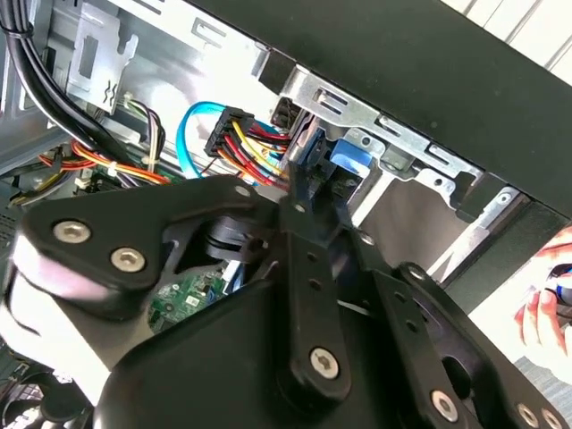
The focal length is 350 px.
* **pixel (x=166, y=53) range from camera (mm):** 281
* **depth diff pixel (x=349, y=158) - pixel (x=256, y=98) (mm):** -150
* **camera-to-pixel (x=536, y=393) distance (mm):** 83
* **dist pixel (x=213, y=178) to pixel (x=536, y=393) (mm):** 101
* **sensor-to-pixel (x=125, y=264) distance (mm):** 68
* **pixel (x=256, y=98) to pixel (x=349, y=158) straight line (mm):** 174
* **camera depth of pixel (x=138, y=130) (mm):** 308
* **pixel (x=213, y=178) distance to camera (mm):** 109
